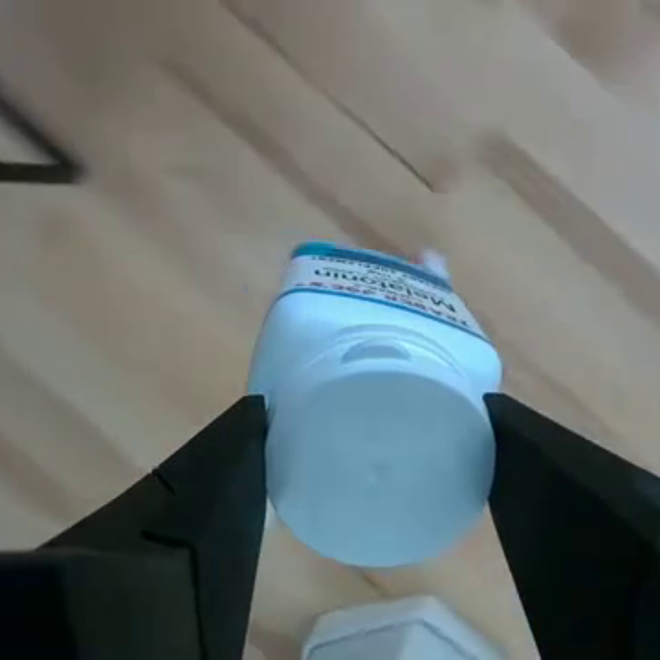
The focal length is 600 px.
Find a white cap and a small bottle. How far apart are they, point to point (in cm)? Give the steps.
White cap: at (382, 437), depth ≈ 9.2 cm
Small bottle: at (378, 367), depth ≈ 9.0 cm
Gap across the image ≈ 1.1 cm
Depth gap = 9.2 - 9.0 = 0.2 cm
Distance = √(gap across the image² + depth gap²) = √(1.1² + 0.2²) = 1.1 cm
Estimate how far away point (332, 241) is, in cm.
30.0
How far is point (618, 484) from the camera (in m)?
0.071
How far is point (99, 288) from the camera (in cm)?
32.3
